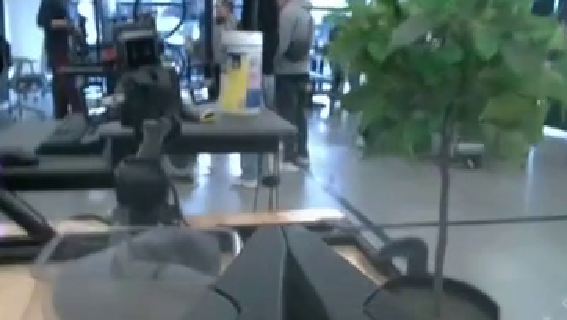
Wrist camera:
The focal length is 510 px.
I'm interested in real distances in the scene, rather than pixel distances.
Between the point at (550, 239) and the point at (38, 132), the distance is 296 cm.
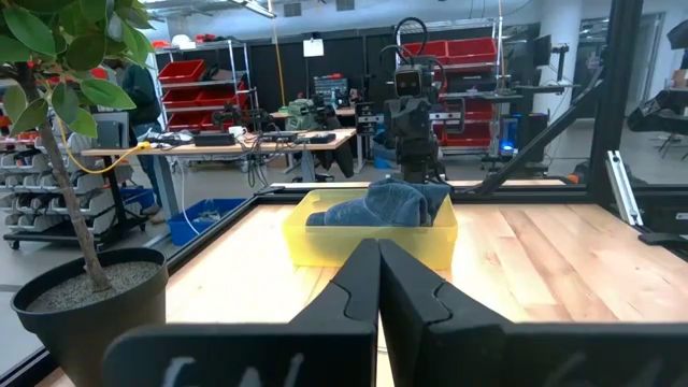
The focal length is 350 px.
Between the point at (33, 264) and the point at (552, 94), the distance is 549 cm.
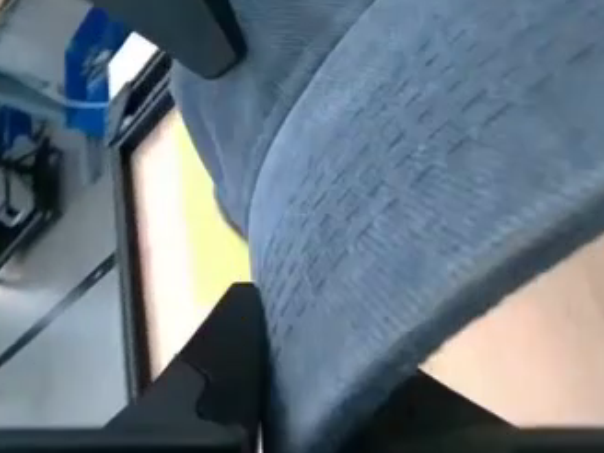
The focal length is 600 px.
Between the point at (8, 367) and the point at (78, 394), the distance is 99 cm.
